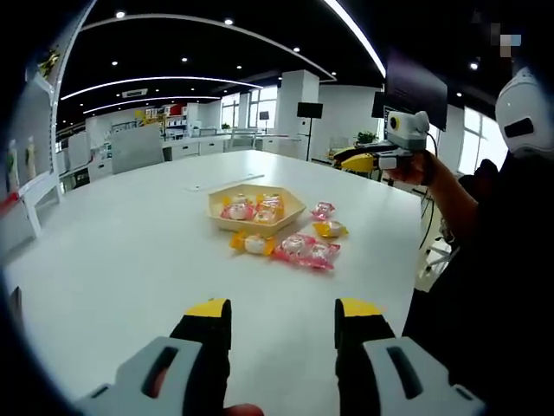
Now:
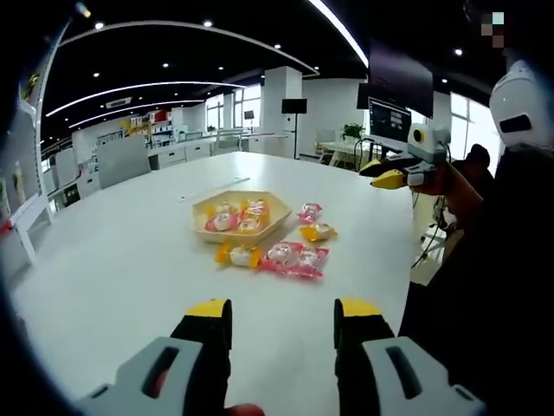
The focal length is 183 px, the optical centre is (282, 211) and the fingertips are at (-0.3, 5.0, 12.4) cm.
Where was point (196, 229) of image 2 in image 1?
[213, 215]
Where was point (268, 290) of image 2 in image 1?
[279, 280]
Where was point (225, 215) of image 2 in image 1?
[241, 205]
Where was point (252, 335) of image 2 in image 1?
[261, 322]
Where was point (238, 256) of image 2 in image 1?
[253, 244]
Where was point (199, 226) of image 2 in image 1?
[215, 213]
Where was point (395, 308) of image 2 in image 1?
[400, 306]
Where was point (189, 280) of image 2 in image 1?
[201, 264]
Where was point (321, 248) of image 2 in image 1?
[333, 244]
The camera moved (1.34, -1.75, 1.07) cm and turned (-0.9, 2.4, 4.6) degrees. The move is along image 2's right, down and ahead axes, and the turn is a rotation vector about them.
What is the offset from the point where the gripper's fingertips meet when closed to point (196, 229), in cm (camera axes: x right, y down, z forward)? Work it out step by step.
In image 1: (213, 215)
Lens distortion: too large to triangulate
Estimated depth ≈ 29.8 cm
Right of the camera ≈ -15.2 cm
Down from the camera ≈ 3.2 cm
From the fingertips = (right, down, depth) − fingertips = (-15.2, 3.2, 29.8) − (-0.3, 5.0, 12.4) = (-14.9, -1.8, 17.4) cm
Between the fingers? no
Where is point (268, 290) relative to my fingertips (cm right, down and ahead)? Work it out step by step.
In image 1: (279, 280)
Lens distortion: too large to triangulate
Estimated depth ≈ 22.5 cm
Right of the camera ≈ -1.8 cm
Down from the camera ≈ 10.5 cm
From the fingertips = (right, down, depth) − fingertips = (-1.8, 10.5, 22.5) − (-0.3, 5.0, 12.4) = (-1.5, 5.5, 10.1) cm
Between the fingers? no
